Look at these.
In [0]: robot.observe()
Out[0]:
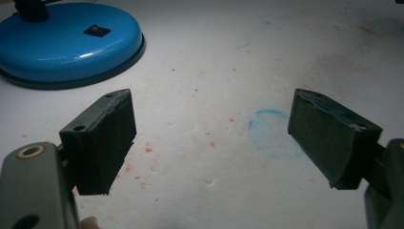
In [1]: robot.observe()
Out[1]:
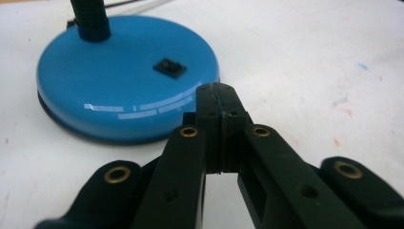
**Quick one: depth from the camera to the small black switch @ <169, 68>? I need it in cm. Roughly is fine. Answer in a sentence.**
The small black switch @ <169, 68> has a depth from the camera of 16 centimetres.

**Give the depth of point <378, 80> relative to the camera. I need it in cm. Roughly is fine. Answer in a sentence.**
The camera's distance to point <378, 80> comes out to 23 centimetres.

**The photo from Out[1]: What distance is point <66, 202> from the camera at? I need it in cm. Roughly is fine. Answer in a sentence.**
The camera's distance to point <66, 202> comes out to 11 centimetres.

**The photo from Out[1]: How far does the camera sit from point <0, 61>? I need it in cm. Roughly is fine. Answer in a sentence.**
Relative to the camera, point <0, 61> sits at a depth of 17 centimetres.

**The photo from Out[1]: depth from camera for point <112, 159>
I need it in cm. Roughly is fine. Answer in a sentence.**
Point <112, 159> appears at a camera distance of 13 centimetres.

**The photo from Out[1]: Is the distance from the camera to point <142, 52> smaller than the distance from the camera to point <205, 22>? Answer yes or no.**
yes

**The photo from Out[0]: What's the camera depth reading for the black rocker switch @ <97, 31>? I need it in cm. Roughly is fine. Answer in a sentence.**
From the look of it, the black rocker switch @ <97, 31> is 21 centimetres from the camera.

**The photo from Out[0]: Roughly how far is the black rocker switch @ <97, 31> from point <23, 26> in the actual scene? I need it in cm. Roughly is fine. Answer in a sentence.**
The segment joining the black rocker switch @ <97, 31> and point <23, 26> has a length of 7 centimetres.

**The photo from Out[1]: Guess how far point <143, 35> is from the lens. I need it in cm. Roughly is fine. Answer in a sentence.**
The image puts point <143, 35> at a depth of 18 centimetres.

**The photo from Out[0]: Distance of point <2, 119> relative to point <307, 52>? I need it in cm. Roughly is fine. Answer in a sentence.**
Point <307, 52> and point <2, 119> sit about 31 centimetres from each other.

